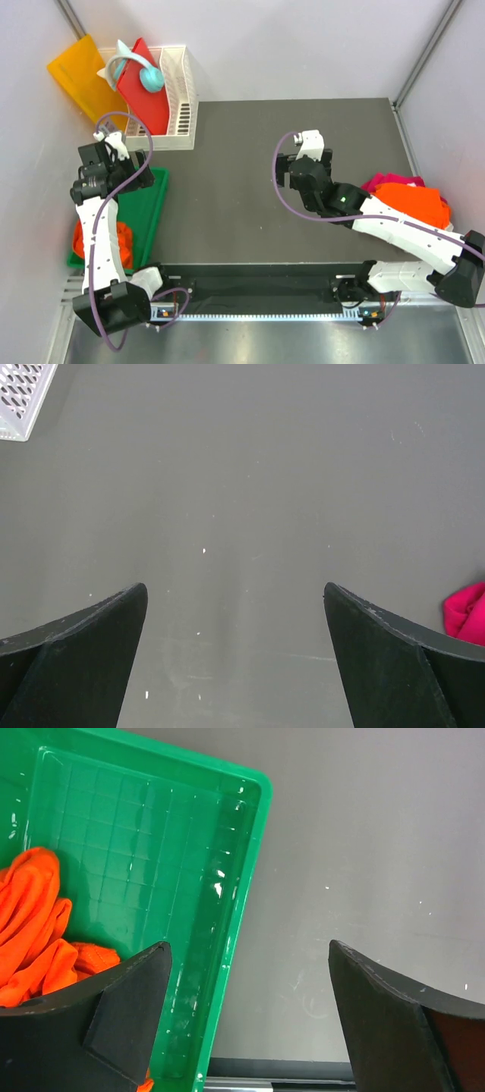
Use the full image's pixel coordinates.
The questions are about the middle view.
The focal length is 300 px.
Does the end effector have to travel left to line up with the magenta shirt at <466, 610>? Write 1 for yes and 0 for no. 0
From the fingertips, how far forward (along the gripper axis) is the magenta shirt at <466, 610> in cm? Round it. 9 cm.
